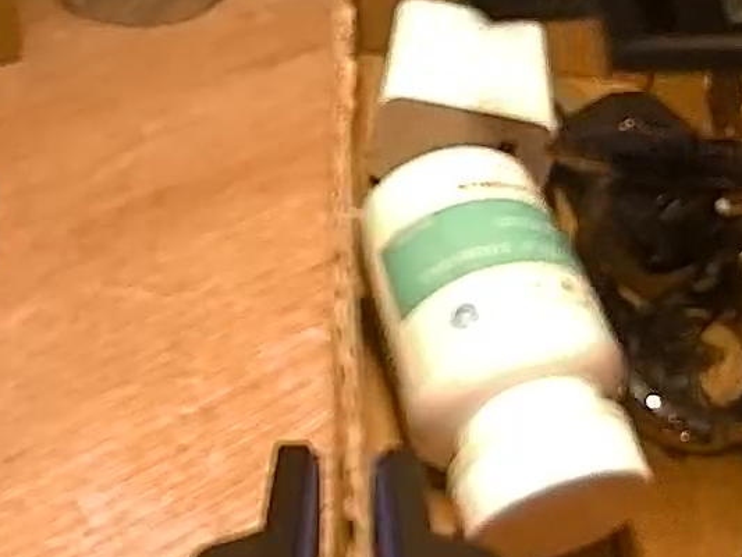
Looking at this image, is the white pill bottle near (496, 333) too wide for a gripper whose fingers open to 6cm? Return a boolean. -> False
left or right: which way should the white pill bottle near (496, 333) move to be centred horizontally in the shot? -> Left
